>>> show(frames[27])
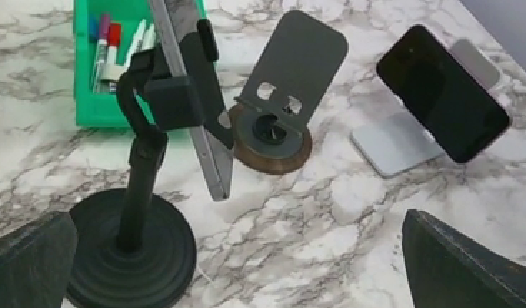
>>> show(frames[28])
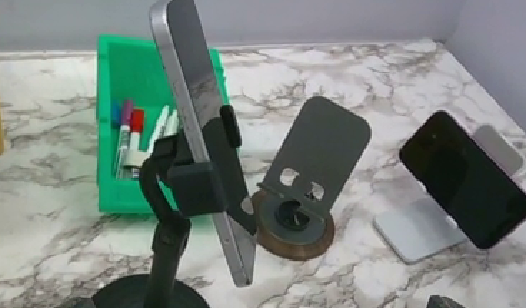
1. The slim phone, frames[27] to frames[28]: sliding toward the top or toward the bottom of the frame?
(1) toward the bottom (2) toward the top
1
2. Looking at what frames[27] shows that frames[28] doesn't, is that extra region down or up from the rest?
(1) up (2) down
2
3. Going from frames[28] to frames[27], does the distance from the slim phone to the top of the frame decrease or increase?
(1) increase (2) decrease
2
